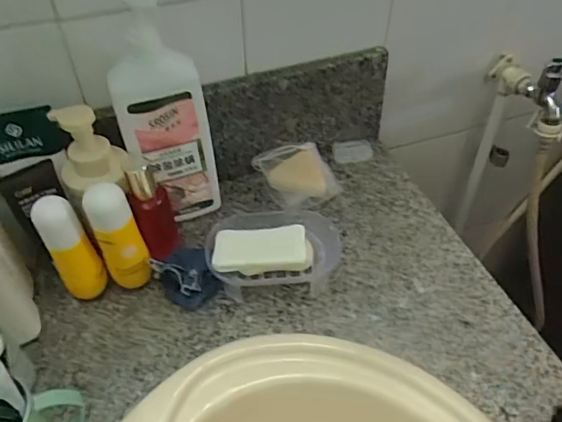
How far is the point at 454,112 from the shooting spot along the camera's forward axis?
0.81m

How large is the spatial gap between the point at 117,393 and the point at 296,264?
0.761ft

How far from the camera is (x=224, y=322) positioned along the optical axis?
570 mm

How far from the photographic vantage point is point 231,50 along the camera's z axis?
613mm

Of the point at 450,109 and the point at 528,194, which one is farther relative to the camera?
the point at 528,194

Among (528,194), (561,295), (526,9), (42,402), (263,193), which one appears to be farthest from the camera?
(528,194)

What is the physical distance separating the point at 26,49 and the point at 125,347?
340mm

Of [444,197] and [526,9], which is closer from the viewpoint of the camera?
[526,9]

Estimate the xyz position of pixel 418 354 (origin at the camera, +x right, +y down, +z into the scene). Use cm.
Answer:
(14.9, 15.5, 53.9)

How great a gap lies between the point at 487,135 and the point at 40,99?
0.71 meters

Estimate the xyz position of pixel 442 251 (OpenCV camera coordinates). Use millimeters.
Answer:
(204, 51, 628)

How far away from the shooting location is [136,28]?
0.48 m

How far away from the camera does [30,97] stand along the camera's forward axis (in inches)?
22.19

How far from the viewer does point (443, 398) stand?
50.1 centimetres

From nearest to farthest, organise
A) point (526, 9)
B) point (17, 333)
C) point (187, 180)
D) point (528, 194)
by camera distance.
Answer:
point (17, 333) < point (187, 180) < point (526, 9) < point (528, 194)

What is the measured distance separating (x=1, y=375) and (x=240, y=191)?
15.55 inches

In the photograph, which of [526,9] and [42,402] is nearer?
[42,402]

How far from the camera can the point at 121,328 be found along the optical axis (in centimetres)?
56.8

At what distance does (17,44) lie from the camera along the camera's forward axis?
1.729 feet

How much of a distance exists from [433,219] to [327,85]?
0.752ft

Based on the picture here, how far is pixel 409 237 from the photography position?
0.65 meters

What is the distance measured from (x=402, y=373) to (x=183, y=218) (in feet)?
1.09

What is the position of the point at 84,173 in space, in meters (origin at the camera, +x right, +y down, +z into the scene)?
(-0.214, -0.041, 0.543)
